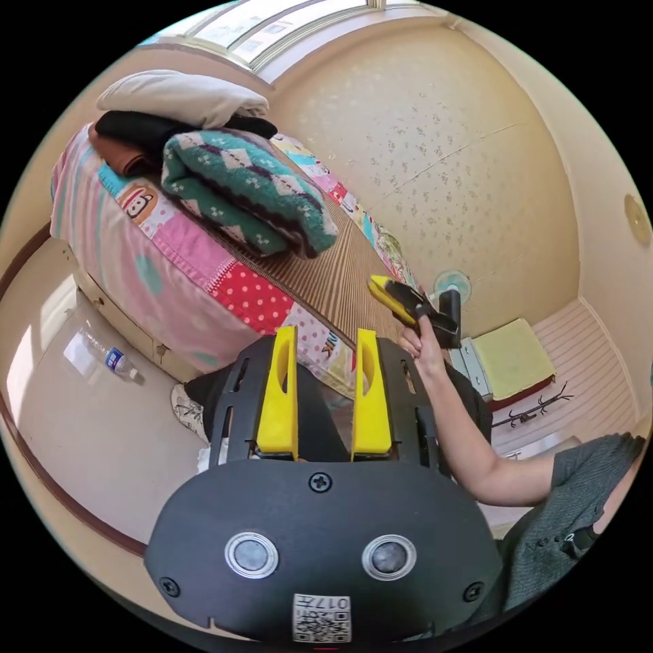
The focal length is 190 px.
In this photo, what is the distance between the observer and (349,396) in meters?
0.46

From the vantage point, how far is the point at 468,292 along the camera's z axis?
1.79m

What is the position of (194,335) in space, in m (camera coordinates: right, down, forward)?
(-0.297, 0.001, 0.361)

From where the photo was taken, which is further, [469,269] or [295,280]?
[469,269]

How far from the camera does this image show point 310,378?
37.6 centimetres

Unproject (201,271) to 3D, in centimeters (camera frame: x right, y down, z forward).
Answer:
(-22.0, -10.8, 27.7)

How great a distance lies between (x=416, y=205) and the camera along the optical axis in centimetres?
165.5

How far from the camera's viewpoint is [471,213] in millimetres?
1526

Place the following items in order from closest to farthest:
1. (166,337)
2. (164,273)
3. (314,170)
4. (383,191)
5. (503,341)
(164,273) < (166,337) < (314,170) < (383,191) < (503,341)

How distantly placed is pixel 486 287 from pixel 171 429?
3306 mm

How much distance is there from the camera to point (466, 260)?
6.226 ft

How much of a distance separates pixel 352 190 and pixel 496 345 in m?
2.94

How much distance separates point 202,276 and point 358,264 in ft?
2.19

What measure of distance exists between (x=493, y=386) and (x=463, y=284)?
1.52 meters

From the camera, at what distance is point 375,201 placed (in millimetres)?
1721

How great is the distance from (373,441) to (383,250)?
1.82 meters

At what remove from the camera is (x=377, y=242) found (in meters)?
1.55

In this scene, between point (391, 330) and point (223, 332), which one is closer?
point (223, 332)

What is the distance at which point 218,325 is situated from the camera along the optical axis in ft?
1.09

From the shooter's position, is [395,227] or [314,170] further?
[395,227]

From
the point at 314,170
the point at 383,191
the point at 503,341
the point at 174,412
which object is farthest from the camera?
the point at 503,341

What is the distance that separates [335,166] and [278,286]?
2.02m

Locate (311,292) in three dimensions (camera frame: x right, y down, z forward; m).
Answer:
(-0.042, -0.097, 0.435)
